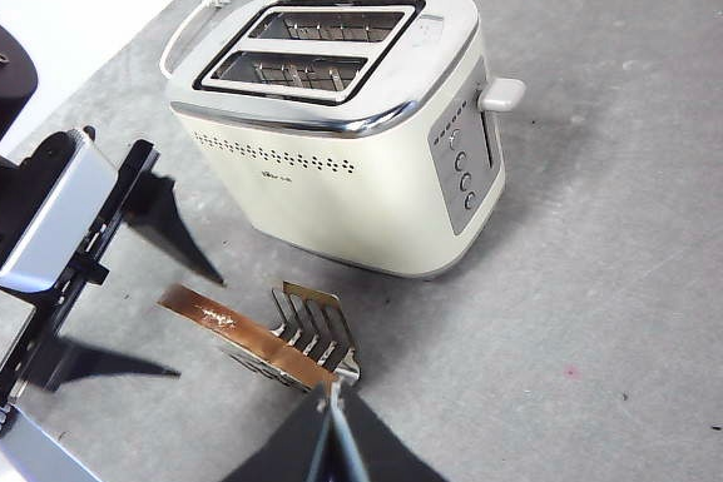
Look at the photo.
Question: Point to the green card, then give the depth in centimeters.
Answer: I don't see a green card.

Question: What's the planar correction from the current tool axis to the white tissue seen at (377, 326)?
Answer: I don't see a white tissue.

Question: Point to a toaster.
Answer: (348, 128)

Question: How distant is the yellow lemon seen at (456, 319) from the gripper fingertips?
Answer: I'd need a view that shows the yellow lemon, and this one doesn't.

